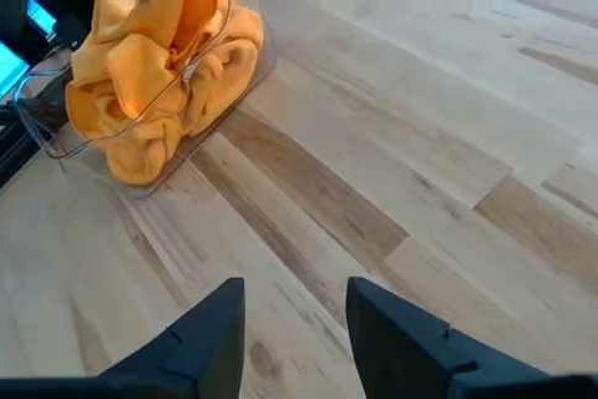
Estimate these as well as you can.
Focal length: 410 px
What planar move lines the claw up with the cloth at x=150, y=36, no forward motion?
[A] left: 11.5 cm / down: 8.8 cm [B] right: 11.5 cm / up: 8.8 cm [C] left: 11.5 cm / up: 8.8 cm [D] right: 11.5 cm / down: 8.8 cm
C
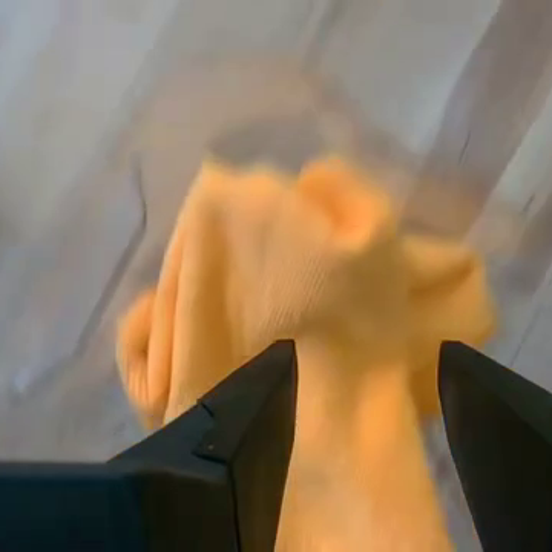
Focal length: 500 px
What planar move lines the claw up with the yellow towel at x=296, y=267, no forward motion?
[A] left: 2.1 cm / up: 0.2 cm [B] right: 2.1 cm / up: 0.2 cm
A
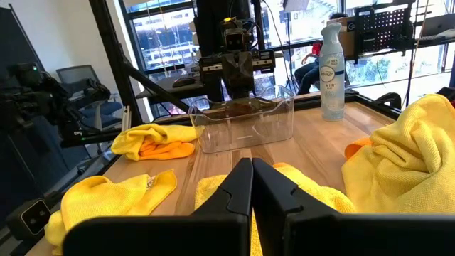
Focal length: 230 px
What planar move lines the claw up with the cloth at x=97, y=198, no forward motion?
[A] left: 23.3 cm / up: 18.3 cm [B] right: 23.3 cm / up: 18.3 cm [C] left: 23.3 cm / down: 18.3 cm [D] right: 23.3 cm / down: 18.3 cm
C
